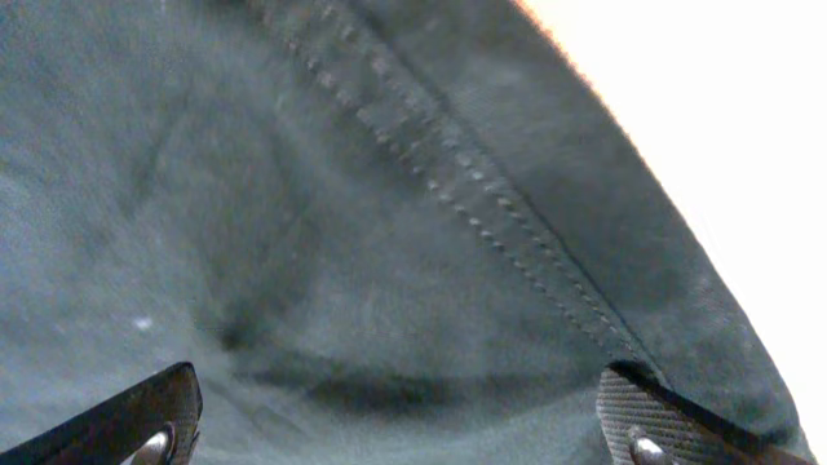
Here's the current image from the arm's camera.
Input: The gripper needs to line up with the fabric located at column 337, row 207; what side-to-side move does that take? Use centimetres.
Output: Looks like 1.4 centimetres to the left.
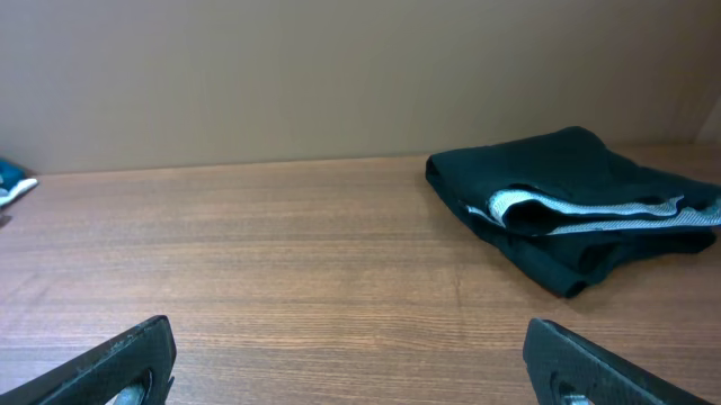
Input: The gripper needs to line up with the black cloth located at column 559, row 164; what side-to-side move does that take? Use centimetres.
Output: Looks like 24.0 centimetres to the right.
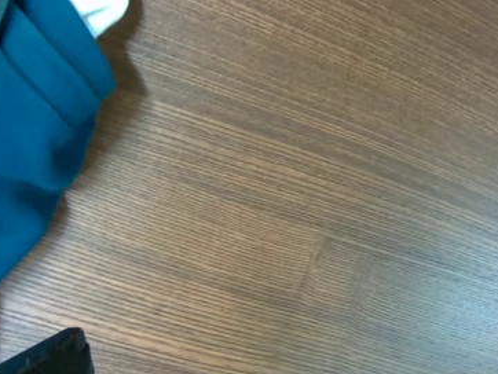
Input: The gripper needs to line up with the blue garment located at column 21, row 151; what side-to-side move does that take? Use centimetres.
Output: Looks like 12.3 centimetres to the left.
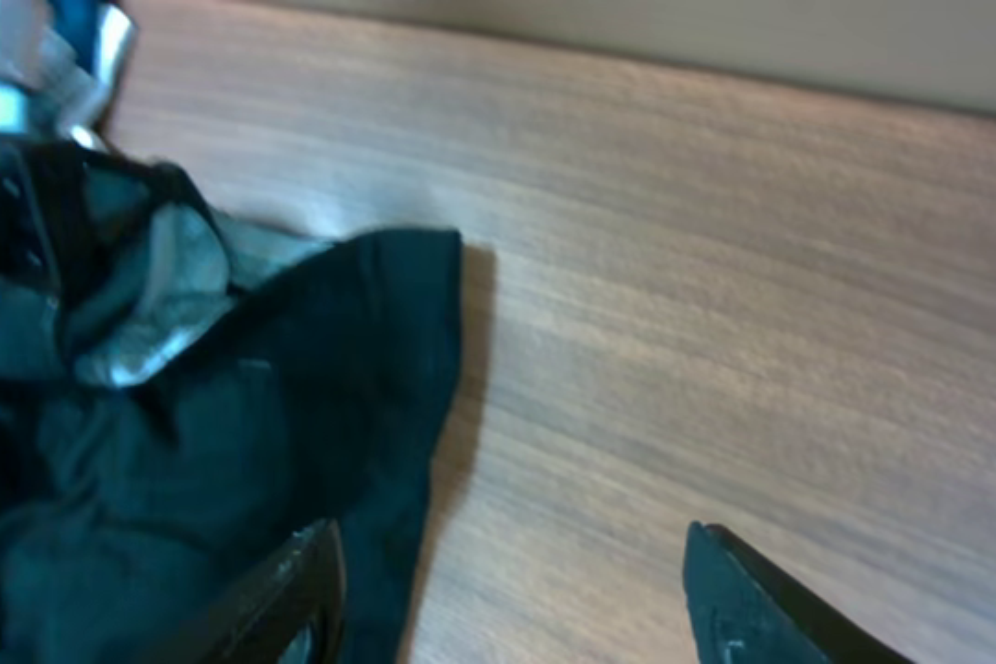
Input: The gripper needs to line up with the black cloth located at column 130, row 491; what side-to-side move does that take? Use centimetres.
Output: Looks like 25.9 centimetres to the left.
